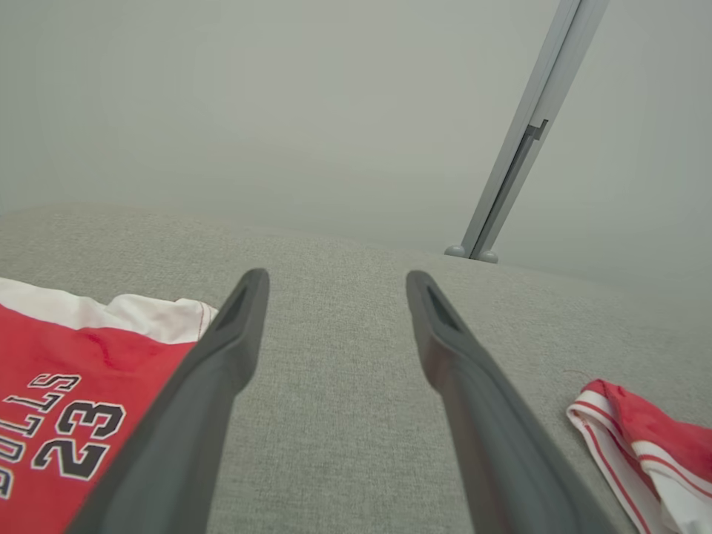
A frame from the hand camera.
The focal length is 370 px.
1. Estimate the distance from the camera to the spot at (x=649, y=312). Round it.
The depth is 40 cm.
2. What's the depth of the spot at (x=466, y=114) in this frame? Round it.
Its depth is about 60 cm.
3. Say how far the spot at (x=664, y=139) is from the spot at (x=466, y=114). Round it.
It's about 35 cm.
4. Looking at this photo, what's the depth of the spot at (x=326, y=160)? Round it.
About 64 cm from the camera.
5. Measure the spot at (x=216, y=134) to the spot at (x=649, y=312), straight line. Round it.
Just about 67 cm.
